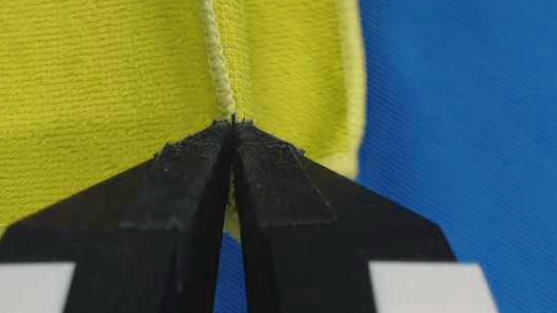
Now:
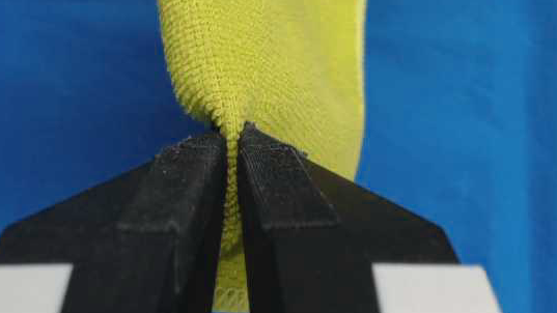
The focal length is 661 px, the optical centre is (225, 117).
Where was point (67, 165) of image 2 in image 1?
out of view
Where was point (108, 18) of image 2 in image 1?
out of view
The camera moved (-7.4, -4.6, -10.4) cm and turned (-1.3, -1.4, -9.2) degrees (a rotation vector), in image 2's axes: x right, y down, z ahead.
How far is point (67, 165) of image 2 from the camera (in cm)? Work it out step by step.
Match in image 1: out of view, so can't triangulate
Depth ≈ 24.6 cm
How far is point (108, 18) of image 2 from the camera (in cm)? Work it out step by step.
Match in image 1: out of view, so can't triangulate
Depth ≈ 25.6 cm
